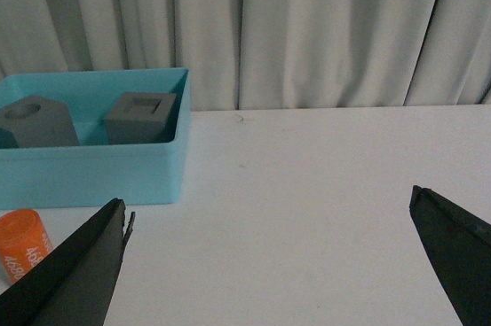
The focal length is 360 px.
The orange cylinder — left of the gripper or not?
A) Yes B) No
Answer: A
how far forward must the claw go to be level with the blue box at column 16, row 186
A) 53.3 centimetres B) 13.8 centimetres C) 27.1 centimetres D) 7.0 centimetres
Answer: C
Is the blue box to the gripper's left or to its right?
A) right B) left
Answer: B
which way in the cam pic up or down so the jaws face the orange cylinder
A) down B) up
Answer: A
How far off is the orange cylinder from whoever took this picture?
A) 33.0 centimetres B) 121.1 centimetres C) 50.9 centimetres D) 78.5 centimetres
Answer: A
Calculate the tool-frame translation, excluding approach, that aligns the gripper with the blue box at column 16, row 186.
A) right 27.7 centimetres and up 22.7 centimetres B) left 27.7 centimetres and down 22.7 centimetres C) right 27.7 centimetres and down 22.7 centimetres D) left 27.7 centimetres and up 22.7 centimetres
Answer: B
